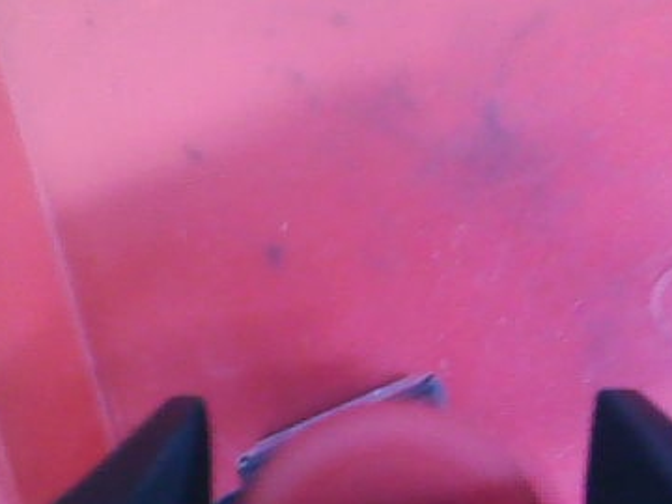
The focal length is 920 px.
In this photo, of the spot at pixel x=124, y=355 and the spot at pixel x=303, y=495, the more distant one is the spot at pixel x=124, y=355.
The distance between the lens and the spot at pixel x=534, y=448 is 0.18m.
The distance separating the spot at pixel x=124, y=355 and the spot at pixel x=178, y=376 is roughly 0.01m.
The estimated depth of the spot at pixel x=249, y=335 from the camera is 0.19m.
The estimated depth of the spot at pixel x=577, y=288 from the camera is 0.19m.
